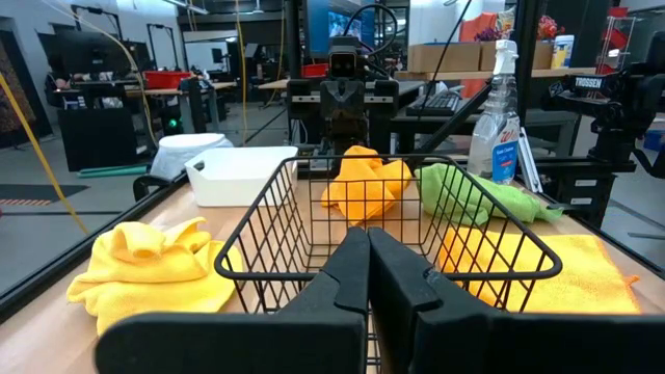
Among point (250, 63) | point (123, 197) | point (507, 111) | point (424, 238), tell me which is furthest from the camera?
point (250, 63)

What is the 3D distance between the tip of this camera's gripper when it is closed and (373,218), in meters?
0.44

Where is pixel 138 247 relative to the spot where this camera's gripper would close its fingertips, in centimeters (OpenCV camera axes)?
(-19.1, 3.4, 19.9)

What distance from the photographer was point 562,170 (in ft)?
2.46

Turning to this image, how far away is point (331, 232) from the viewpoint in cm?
52.0

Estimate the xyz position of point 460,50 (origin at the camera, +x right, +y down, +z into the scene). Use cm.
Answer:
(83.7, -93.5, 223.2)

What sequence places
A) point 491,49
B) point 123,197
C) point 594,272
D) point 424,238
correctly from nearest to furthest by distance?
point 594,272 → point 424,238 → point 491,49 → point 123,197

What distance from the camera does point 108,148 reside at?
4.16 metres

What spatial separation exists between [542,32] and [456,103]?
1605mm

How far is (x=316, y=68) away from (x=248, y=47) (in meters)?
4.77

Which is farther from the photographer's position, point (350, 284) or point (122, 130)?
point (122, 130)

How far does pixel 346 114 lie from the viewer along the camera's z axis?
1.820ft

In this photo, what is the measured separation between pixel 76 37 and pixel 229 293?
198.55 inches

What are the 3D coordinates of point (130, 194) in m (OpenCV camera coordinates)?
(-2.030, 0.040, 3.316)

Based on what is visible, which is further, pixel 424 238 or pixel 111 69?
pixel 111 69

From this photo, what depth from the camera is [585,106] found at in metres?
0.82

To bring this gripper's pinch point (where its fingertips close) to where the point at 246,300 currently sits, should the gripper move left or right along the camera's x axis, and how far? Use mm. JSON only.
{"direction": "left", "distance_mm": 109}

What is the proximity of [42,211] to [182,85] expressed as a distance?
220.2cm

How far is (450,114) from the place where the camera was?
1107mm

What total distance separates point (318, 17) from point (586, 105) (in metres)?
0.94

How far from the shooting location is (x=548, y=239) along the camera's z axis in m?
0.42

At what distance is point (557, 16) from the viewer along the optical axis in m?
2.43

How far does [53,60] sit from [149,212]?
5132 mm

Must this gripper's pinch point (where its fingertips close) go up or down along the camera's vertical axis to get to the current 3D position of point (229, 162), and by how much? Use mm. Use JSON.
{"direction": "up", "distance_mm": 78}

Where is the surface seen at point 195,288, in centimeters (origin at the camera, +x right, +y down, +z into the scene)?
(-15.0, 10.5, 36.1)

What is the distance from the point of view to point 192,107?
4.45 m
